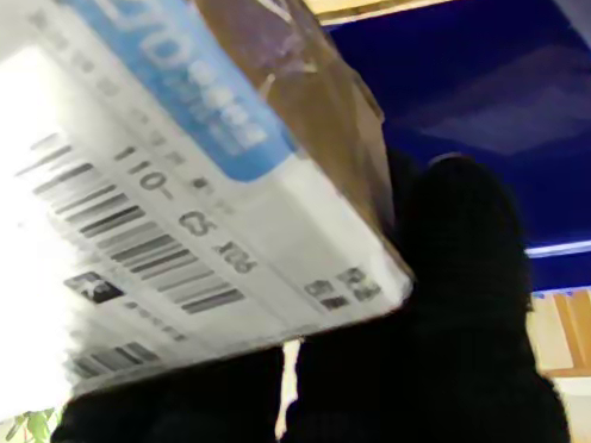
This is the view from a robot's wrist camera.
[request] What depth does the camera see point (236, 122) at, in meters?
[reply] About 0.082 m.
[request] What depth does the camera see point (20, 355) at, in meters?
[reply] About 0.110 m.
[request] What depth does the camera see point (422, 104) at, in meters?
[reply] About 0.285 m.
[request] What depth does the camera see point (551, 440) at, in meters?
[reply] About 0.110 m.
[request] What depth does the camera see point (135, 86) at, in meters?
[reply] About 0.076 m.
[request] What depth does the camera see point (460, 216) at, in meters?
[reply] About 0.118 m.
